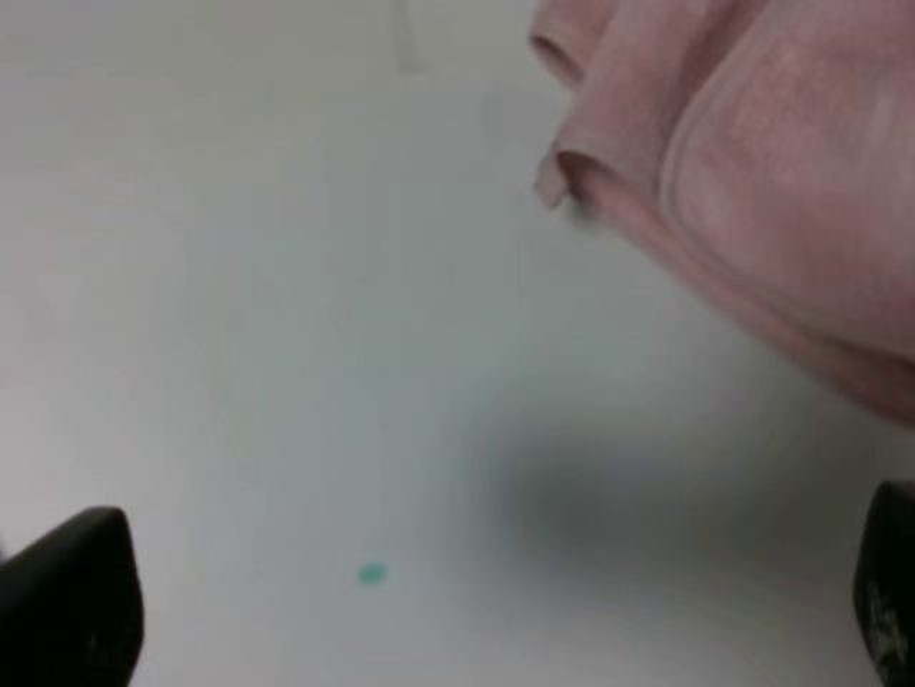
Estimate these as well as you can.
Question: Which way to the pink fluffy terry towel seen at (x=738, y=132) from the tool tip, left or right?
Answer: right

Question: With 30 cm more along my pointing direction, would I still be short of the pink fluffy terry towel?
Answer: no

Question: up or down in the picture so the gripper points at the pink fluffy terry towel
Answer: up

